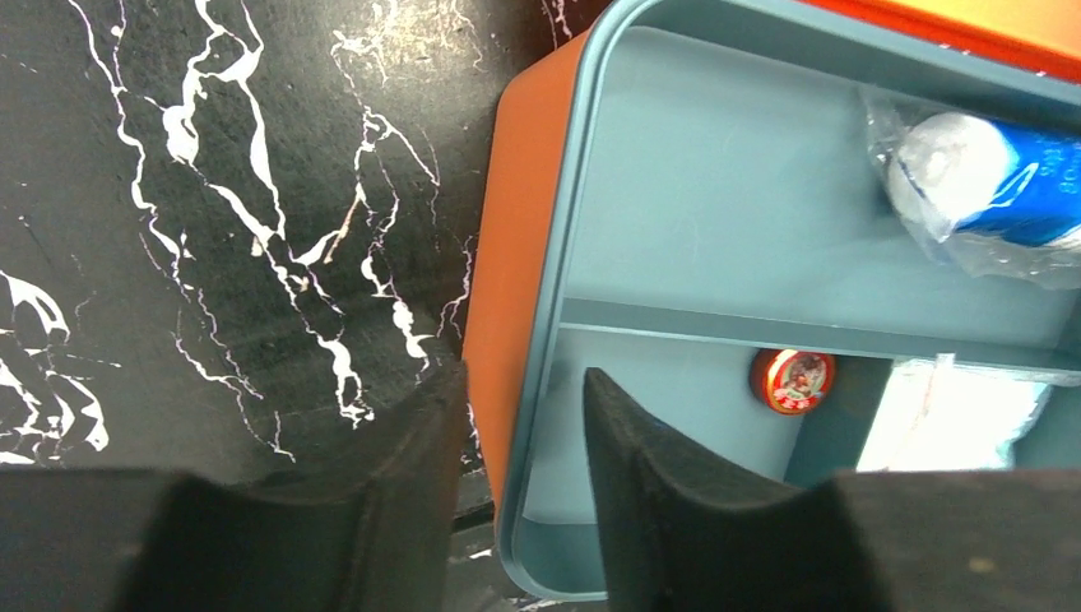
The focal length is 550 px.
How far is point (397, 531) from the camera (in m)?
0.070
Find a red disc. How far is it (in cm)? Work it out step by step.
Location: (789, 372)
Edges: (750, 377), (830, 387)
Span in the image = sqrt((830 - 750)^2 + (387 - 377)^2) = 81 px
Actual span: about 2.6 cm
Depth = focal length * actual span / span in the image = 550 * 2.6 / 81 = 17.7 cm
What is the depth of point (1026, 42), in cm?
14.3
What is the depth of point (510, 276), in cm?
16.0
